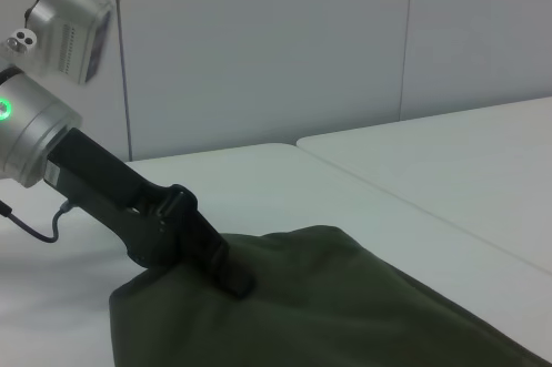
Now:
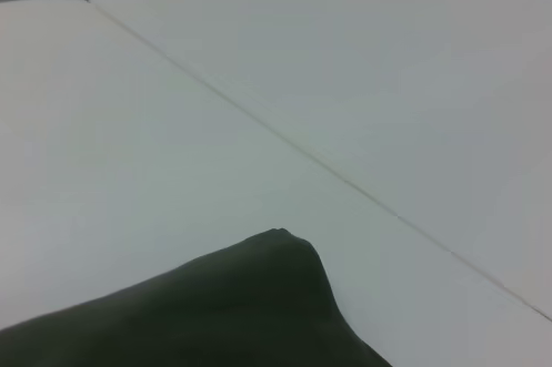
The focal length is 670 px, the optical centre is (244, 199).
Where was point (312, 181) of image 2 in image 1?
[519, 273]
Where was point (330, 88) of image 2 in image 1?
[526, 203]
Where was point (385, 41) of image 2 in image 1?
out of view
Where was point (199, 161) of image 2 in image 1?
[408, 256]
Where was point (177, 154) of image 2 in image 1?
[387, 250]
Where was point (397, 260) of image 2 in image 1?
out of view
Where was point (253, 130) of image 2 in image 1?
[455, 234]
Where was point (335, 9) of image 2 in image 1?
[522, 145]
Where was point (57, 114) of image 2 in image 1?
[281, 222]
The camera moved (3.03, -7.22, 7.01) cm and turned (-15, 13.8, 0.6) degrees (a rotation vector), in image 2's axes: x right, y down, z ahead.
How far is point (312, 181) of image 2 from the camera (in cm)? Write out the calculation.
In image 1: (519, 273)
Lens distortion: small
Corrected for the turn = (519, 273) rotated by (15, -13.8, -0.6) degrees = (344, 95)
Shift in y = 95 - 181 = -86 px
Pixels from centre = 95 - 199 = -104 px
Depth = (focal length * move down - pixels from centre * move ahead) / shift = (670 * (-7.22) - (-104) * 7.01) / (-86) = (-4837.4 - (-729.04)) / (-86) = -4108.36 / (-86) = 47.8 cm
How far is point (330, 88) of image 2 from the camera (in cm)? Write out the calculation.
In image 1: (526, 203)
Lens distortion: small
Corrected for the turn = (526, 203) rotated by (15, -13.8, -0.6) degrees = (355, 27)
Shift in y = 27 - 88 = -61 px
Pixels from centre = 27 - 199 = -172 px
Depth = (focal length * move down - pixels from centre * move ahead) / shift = (670 * (-7.22) - (-172) * 7.01) / (-61) = (-4837.4 - (-1205.72)) / (-61) = -3631.68 / (-61) = 59.5 cm
